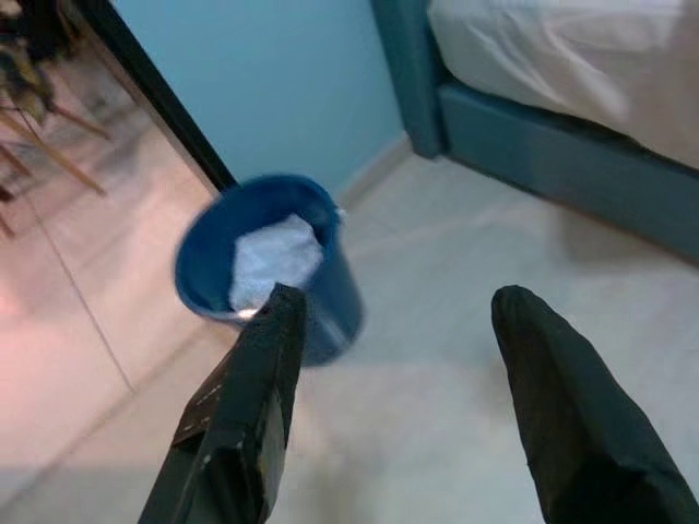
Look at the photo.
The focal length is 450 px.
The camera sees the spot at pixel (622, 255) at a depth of 85 centimetres.
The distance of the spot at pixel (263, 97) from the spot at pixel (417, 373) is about 59 centimetres.
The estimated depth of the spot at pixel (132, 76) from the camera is 72 centimetres.
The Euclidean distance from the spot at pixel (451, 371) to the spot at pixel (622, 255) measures 40 centimetres.
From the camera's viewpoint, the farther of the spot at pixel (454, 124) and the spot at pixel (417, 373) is the spot at pixel (454, 124).
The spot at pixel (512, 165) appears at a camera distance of 94 centimetres.
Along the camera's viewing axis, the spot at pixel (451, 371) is 82 centimetres out.
